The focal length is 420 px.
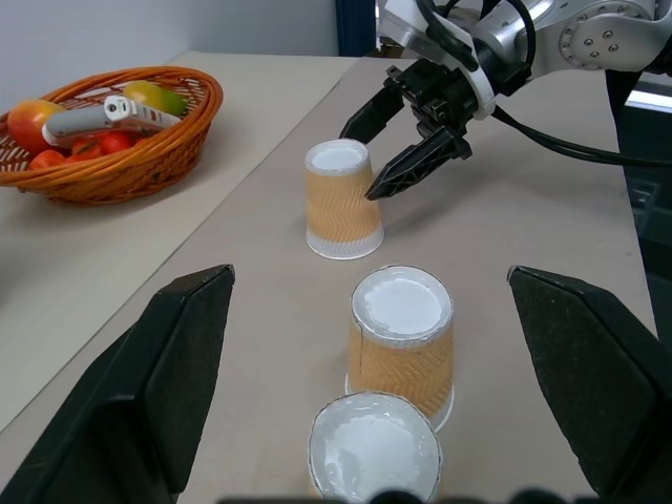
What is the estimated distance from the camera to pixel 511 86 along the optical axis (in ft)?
1.022

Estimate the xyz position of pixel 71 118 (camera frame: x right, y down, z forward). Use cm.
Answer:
(-28.4, -14.6, 43.4)

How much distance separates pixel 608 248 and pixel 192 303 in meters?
0.351

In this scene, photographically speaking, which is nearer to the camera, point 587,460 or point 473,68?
point 587,460

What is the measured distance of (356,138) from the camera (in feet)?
1.207

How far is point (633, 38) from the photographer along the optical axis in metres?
0.277

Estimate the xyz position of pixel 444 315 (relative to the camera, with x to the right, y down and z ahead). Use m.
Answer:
(0.052, 0.029, 0.197)

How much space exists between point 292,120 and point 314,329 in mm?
356

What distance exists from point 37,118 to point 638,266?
2.022 feet

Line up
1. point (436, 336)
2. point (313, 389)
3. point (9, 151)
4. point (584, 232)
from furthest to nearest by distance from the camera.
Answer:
point (9, 151) → point (584, 232) → point (313, 389) → point (436, 336)

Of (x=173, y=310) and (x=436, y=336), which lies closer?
(x=173, y=310)

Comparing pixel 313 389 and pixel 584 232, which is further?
pixel 584 232

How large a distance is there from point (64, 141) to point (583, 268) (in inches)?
21.11

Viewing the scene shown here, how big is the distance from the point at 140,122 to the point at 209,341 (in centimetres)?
43.9

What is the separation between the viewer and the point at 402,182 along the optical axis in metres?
0.311

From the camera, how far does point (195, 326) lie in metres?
0.076

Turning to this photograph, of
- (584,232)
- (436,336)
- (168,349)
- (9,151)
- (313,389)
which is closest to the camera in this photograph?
(168,349)

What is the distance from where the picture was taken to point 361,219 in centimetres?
32.9

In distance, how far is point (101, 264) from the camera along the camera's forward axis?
0.374 m

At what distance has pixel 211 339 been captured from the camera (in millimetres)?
86

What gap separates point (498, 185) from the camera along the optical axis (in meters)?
0.400

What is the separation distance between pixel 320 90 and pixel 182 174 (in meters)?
0.277

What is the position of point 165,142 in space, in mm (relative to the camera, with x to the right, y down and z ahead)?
(-168, -110, 401)
